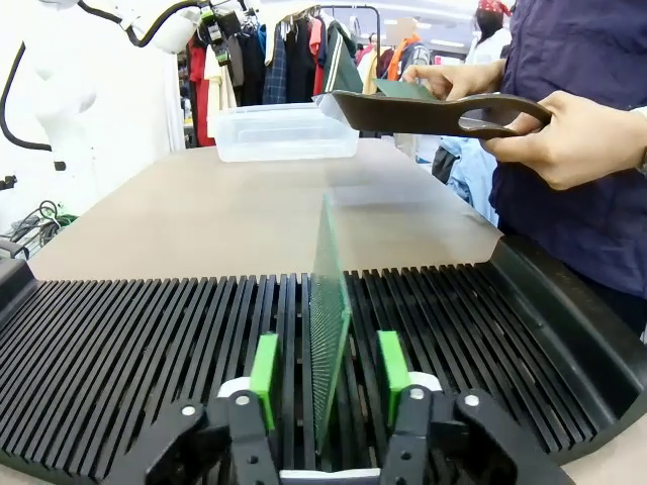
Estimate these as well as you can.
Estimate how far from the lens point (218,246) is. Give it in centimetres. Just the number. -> 36.3
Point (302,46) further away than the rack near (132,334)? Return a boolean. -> True
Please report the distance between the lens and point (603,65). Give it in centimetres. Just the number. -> 28.4
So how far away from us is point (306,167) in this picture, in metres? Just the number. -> 0.678
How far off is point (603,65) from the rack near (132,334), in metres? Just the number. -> 0.519
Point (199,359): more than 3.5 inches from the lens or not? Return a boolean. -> True
